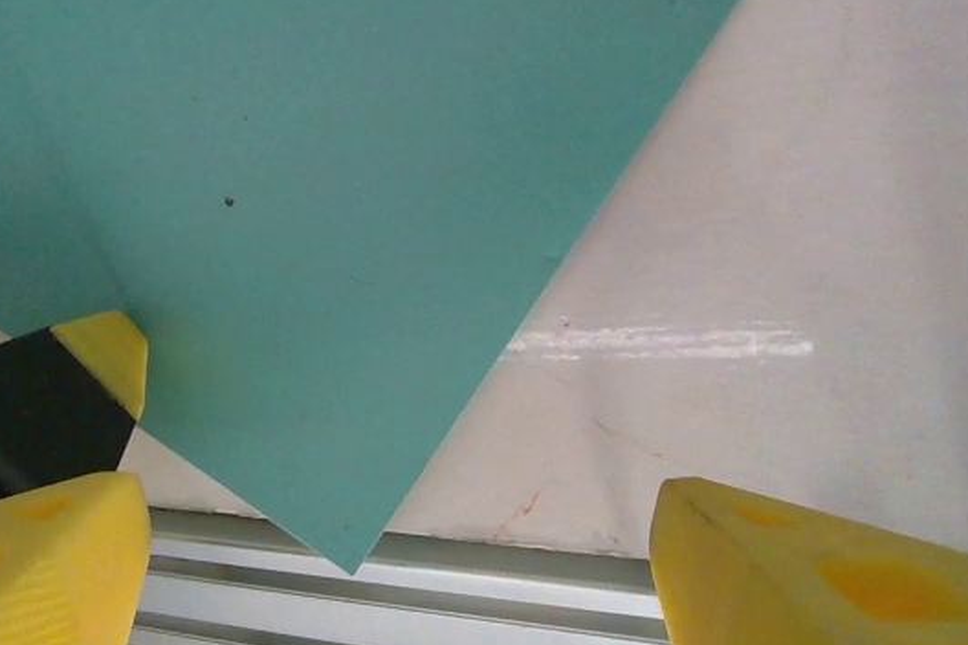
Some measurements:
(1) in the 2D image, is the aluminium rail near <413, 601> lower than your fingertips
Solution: yes
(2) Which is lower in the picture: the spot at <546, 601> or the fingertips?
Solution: the spot at <546, 601>
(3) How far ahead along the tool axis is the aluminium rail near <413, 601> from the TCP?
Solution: approx. 10.3 centimetres
